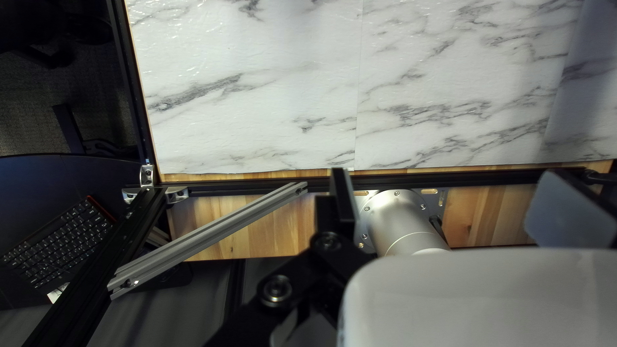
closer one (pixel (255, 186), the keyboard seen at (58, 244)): Pixel (255, 186)
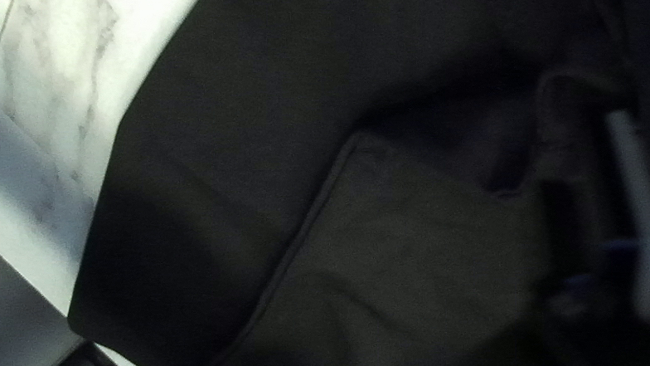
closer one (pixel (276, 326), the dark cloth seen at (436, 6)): The dark cloth seen at (436, 6)
